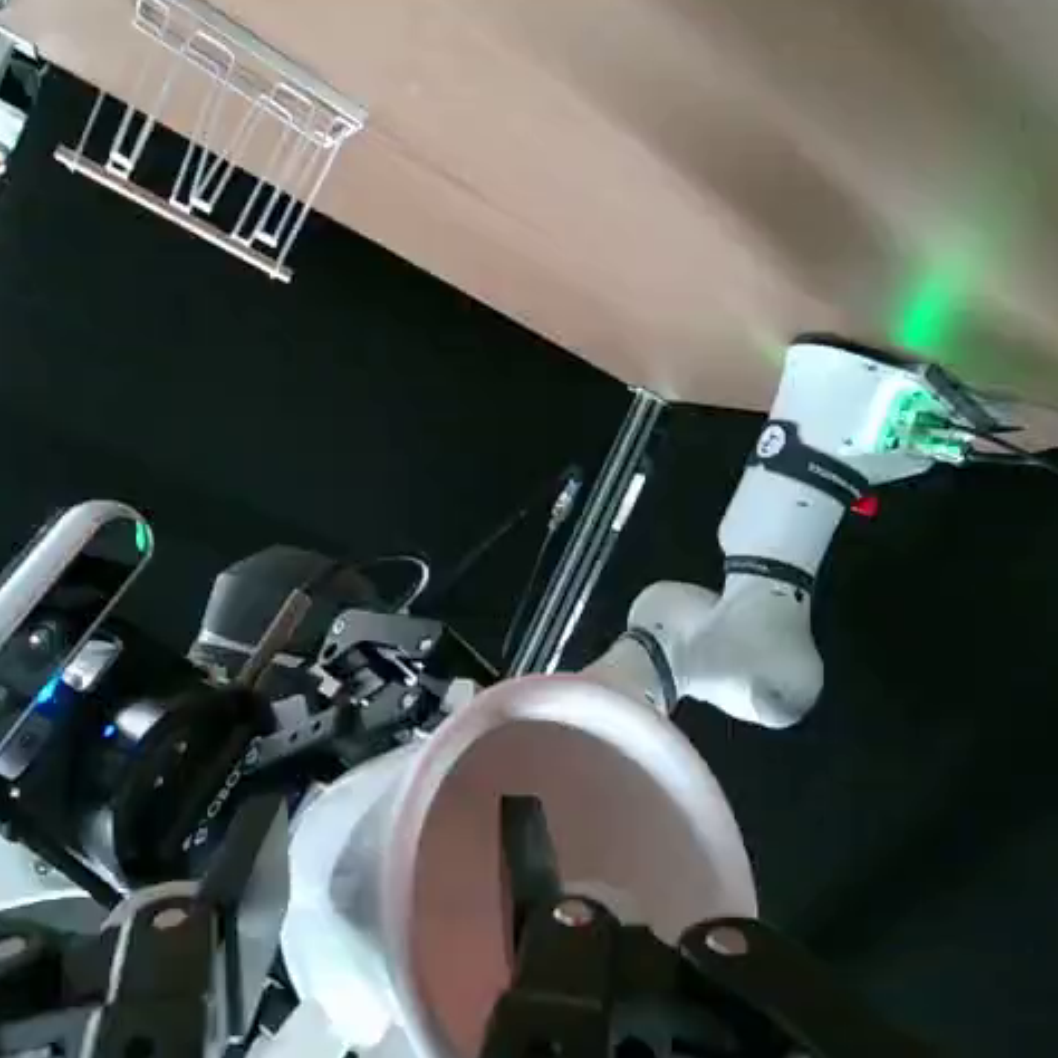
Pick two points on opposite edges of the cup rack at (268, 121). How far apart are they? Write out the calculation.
Actual size: about 28.2 cm
Edges: (131, 82), (322, 184)
Apparent size = sqrt((322 - 131)^2 + (184 - 82)^2) = 217 px
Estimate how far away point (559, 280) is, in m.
1.134
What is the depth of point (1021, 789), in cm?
81.9
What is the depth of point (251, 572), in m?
0.347
